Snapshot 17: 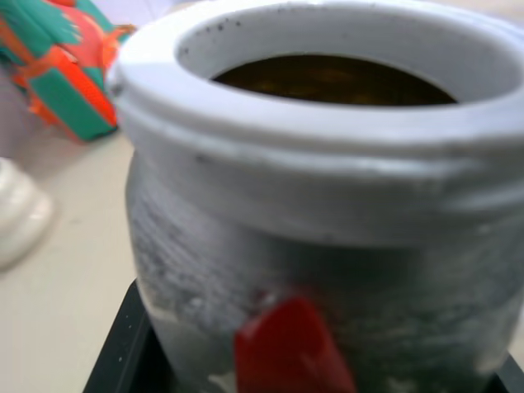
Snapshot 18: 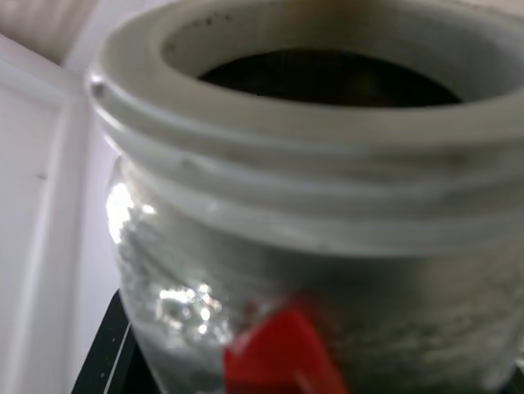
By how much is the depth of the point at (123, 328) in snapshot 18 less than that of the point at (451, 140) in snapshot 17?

0.04 m

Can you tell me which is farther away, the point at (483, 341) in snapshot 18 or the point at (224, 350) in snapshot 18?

the point at (483, 341) in snapshot 18

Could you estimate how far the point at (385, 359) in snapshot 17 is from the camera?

0.07 m

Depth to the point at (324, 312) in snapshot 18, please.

0.07 m

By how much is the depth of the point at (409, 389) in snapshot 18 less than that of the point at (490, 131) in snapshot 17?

0.04 m

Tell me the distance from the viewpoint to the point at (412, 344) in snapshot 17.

0.07 m

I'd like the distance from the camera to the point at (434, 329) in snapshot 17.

0.07 m

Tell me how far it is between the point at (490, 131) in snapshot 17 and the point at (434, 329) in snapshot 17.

0.07 m

